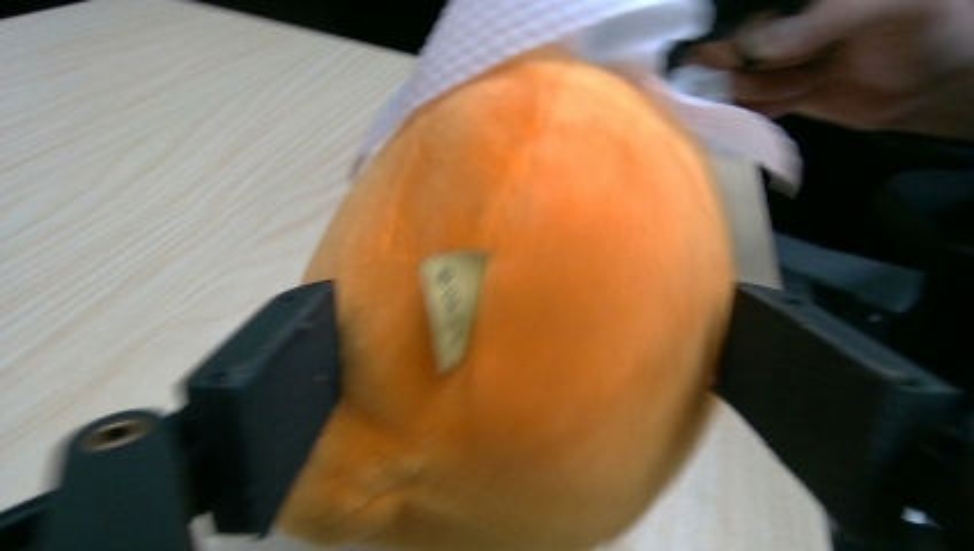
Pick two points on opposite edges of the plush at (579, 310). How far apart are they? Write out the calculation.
Physical span ≈ 7.6 cm
Endpoints: (335, 285), (723, 326)
Span in pixels = sqrt((723 - 335)^2 + (326 - 285)^2) = 390 px
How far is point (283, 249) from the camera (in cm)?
24.0
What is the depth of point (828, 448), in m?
0.074
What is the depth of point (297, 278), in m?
0.227
